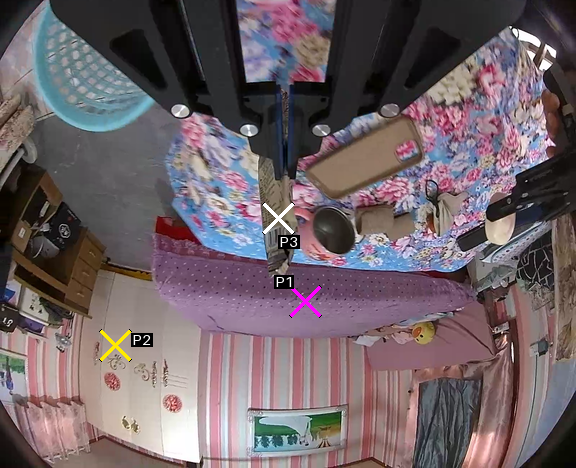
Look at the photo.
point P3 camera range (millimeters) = 115
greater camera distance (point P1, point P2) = point P2
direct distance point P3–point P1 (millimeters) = 942
